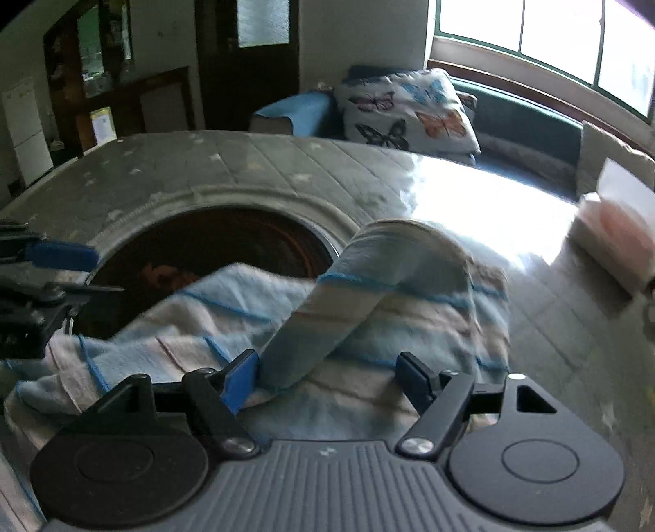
Input: Locate any cloth with one point.
Output: (409, 311)
